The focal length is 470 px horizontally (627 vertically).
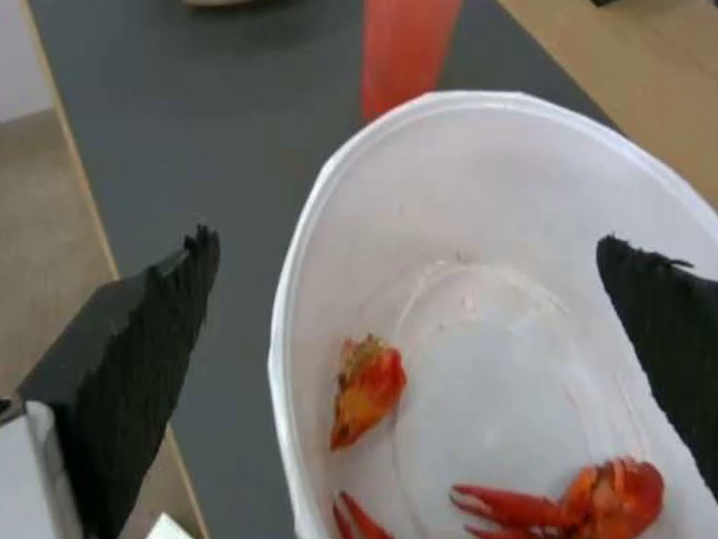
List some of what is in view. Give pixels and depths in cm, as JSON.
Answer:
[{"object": "large white round bowl", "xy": [490, 220], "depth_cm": 28.7}]

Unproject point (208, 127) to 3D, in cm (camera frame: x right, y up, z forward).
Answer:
(-11.3, 8.0, 35.2)

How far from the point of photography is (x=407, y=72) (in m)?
0.325

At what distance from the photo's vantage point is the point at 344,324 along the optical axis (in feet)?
0.889

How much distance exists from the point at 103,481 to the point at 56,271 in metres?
1.236

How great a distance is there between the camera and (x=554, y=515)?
8.70 inches

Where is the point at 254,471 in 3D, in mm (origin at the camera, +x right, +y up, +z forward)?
(-54, -79, 248)

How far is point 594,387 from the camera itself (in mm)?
276

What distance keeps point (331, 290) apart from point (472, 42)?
283 mm

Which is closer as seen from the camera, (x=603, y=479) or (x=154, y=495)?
(x=603, y=479)

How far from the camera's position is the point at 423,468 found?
24.8cm

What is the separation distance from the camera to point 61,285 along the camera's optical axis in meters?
1.101

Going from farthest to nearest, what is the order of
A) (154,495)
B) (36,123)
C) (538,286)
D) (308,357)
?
1. (36,123)
2. (154,495)
3. (538,286)
4. (308,357)

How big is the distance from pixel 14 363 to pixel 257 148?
95.5cm

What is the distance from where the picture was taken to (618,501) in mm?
223

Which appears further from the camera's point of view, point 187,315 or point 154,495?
point 154,495

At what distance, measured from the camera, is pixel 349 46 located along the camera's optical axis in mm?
412

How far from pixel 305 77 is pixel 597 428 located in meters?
0.290
